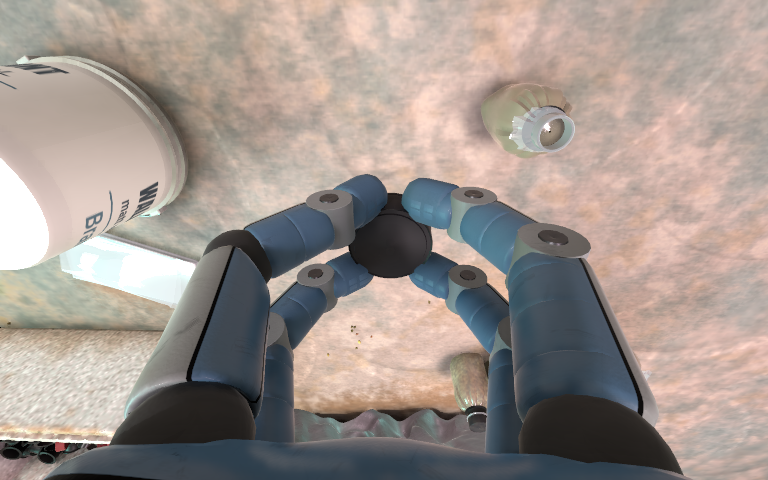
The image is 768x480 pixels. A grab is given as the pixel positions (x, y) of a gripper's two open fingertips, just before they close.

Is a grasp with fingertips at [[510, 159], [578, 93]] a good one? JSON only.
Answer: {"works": true}

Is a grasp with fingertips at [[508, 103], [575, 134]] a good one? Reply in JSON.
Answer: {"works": true}

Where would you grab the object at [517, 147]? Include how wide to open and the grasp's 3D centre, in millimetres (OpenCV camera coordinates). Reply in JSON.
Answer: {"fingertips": [[515, 166], [566, 81]], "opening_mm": 85, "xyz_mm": [155, -113, 294]}

